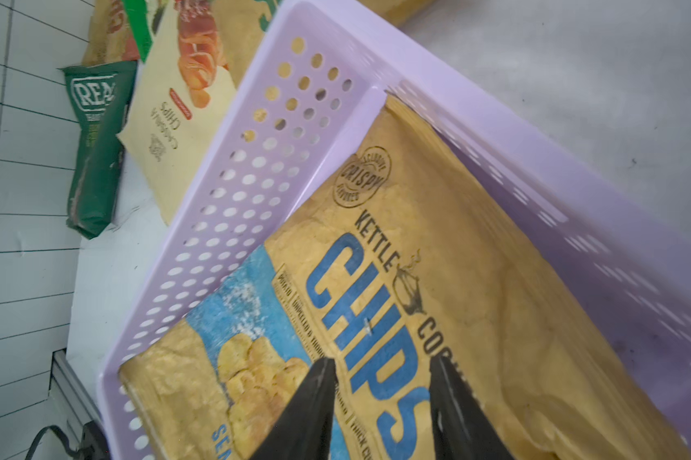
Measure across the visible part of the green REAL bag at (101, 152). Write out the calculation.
Real size ~ 25.8 cm
Edge pixels: (99, 65), (103, 229)
Apparent size = sqrt((103 - 99)**2 + (229 - 65)**2) = 164 px
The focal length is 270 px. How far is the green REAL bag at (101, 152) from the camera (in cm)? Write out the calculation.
Depth = focal length * real size / apparent size = 270 * 25.8 / 164 = 42.5 cm
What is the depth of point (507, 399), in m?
0.118
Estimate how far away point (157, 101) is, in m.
0.343
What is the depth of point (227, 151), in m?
0.162
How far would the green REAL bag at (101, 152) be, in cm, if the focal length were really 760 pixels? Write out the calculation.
Depth = focal length * real size / apparent size = 760 * 25.8 / 164 = 119.6 cm
